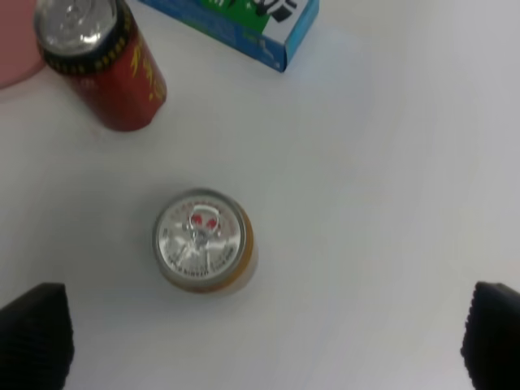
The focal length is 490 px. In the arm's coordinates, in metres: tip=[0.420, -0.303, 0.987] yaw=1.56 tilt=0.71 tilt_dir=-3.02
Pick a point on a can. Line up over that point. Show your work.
Can: pixel (91, 41)
Where the gripper would land: (302, 346)
Gap right in the picture ≈ -0.123 m
Gap up in the picture ≈ 0.182 m
Picture right, in the arm's axes = (cos(yaw), sin(yaw)) = (cos(1.56), sin(1.56)) = (0.011, 1.000)
Picture up, in the arm's axes = (-sin(yaw), cos(yaw)) = (-1.000, 0.011)
Move = gap right * picture right + gap up * picture up = -0.123 * (0.011, 1.000) + 0.182 * (-1.000, 0.011) = (-0.183, -0.121) m
Target = tip + move = (0.420, -0.303) + (-0.183, -0.121) = (0.237, -0.424) m
Length of the move = sqrt((-0.183)^2 + (-0.121)^2) = 0.219 m
Lined up before the move (within 0.02 m)? 0.219 >= 0.02, so no
